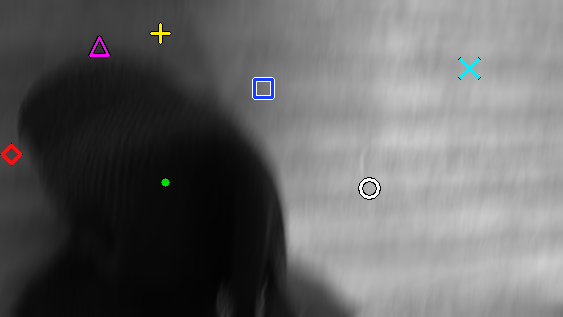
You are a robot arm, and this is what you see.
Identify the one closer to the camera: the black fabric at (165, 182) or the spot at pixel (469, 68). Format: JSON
{"answer": "black fabric at (165, 182)"}

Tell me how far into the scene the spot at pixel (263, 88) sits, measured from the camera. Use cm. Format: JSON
{"answer_cm": 10.9}

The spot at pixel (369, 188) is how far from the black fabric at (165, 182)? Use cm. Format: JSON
{"answer_cm": 5.4}

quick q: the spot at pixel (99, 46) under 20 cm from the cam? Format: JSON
{"answer": true}

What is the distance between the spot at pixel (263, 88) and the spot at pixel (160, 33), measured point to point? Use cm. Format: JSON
{"answer_cm": 2.5}

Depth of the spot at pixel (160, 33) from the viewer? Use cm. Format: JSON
{"answer_cm": 9.9}

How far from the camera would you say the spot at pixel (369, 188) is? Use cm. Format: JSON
{"answer_cm": 12.5}

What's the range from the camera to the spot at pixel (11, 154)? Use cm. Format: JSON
{"answer_cm": 9.3}

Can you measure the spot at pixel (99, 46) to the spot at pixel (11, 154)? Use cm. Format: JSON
{"answer_cm": 2.7}

